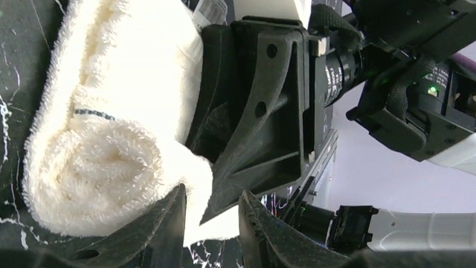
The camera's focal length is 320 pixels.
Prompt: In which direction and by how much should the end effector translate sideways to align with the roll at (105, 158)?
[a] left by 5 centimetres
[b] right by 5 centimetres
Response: a

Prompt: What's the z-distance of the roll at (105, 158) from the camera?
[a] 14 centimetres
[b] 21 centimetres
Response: a

